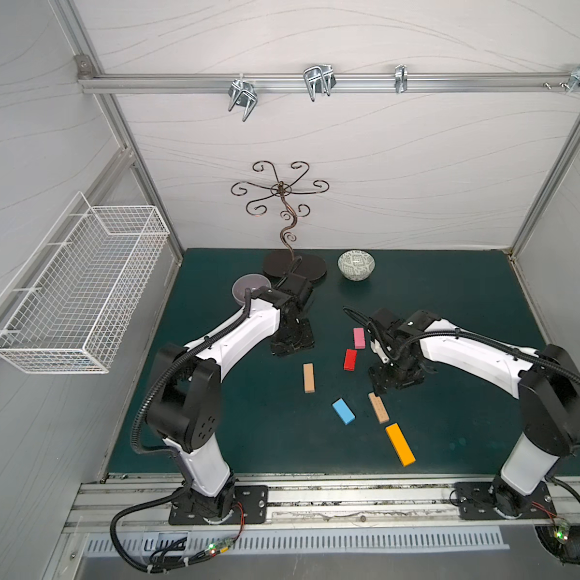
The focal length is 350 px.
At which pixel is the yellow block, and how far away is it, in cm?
(406, 456), 80.8 cm
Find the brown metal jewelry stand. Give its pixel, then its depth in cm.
(308, 267), 117.9 cm
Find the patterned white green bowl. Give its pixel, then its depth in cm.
(355, 265), 118.9 cm
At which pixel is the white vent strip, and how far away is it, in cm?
(309, 539), 71.6 cm
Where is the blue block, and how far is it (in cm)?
(344, 412), 87.2 cm
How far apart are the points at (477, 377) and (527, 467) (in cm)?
18.2
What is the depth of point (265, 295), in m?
0.662
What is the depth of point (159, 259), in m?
0.780
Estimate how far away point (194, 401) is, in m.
0.466
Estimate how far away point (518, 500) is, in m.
0.652
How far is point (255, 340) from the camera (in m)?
0.591
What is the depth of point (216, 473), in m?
0.616
